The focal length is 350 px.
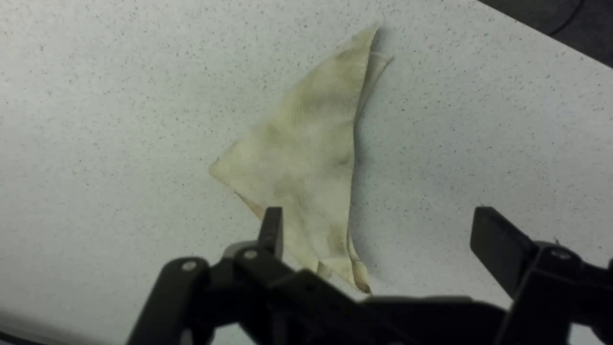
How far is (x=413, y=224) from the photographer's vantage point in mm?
375

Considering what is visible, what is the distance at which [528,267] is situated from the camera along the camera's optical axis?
10.8 centimetres

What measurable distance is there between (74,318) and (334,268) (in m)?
0.392

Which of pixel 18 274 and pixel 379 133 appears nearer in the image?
pixel 379 133

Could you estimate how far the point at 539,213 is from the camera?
1.174 feet

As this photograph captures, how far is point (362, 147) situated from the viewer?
0.337 meters

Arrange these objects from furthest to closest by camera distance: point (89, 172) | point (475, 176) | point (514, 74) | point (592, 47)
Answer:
1. point (592, 47)
2. point (89, 172)
3. point (475, 176)
4. point (514, 74)

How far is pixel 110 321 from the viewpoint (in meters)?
0.488

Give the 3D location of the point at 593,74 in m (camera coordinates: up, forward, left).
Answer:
(0.082, 0.291, -0.236)

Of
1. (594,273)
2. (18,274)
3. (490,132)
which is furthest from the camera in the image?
(18,274)

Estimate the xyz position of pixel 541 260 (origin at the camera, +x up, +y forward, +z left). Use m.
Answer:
(-0.027, 0.110, -0.073)

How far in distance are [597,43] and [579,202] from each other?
103.2 centimetres

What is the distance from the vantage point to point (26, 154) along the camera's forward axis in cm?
36.8

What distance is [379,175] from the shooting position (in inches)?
13.79

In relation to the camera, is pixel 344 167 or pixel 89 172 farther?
pixel 89 172

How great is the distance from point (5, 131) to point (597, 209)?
1.972 feet

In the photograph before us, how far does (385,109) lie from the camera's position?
318 millimetres

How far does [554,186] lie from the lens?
0.342 m

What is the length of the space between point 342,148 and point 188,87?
0.153 m

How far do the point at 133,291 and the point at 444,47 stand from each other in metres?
0.455

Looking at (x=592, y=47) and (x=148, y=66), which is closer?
(x=148, y=66)

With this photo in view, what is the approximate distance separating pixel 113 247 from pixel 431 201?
1.215 ft

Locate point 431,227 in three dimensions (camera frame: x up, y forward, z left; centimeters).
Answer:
(-5.8, 37.6, -13.3)
